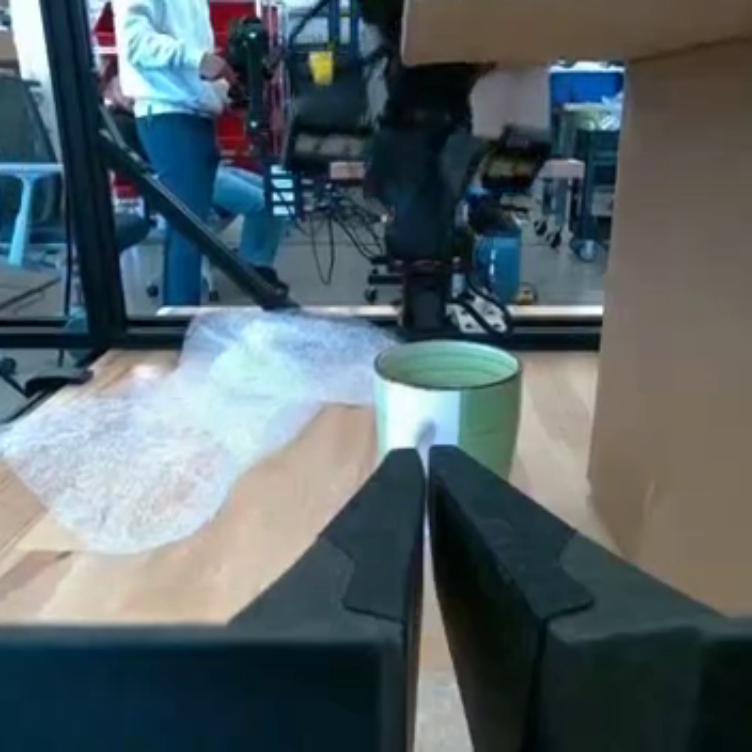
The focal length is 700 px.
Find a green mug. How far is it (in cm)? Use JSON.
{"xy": [456, 419], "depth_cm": 39.8}
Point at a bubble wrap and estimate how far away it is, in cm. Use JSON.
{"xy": [133, 456], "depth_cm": 53.3}
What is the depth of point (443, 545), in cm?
9.2
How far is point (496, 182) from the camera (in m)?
0.49
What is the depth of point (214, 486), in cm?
48.9
